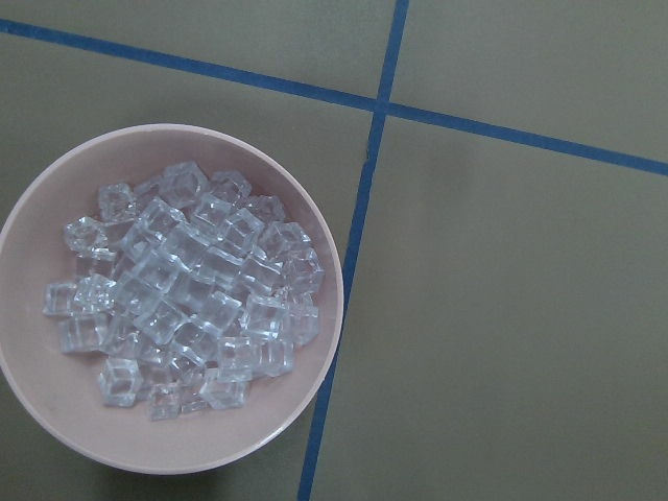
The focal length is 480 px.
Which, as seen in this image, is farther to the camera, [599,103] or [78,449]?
[599,103]

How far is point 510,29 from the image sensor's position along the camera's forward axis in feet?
1.27

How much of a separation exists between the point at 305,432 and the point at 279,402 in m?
0.08

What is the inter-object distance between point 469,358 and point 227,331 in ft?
0.64

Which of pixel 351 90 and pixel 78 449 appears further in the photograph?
pixel 351 90

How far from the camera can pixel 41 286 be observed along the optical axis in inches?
12.15

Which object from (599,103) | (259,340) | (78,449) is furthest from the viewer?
(599,103)

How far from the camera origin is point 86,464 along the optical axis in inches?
14.39

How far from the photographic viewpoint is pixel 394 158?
1.253ft

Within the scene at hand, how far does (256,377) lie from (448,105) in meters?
0.25

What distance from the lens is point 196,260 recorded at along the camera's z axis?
0.32m

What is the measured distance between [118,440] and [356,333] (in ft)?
0.59

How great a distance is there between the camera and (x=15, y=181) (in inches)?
14.38

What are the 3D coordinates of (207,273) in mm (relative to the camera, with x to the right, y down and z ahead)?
(-84, 16, 317)

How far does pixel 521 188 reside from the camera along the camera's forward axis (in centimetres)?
38.8

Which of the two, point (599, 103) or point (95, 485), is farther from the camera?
point (599, 103)

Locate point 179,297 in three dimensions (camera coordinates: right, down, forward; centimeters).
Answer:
(-10.2, 3.2, 31.5)

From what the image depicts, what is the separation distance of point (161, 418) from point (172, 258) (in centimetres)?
10.8

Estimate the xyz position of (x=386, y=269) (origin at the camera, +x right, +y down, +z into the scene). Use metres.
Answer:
(0.041, 0.017, 0.382)

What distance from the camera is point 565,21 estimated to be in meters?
0.39

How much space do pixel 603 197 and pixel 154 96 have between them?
365 mm

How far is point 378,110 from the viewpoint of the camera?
14.99 inches

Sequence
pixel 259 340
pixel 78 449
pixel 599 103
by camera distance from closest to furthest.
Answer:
pixel 78 449 < pixel 259 340 < pixel 599 103
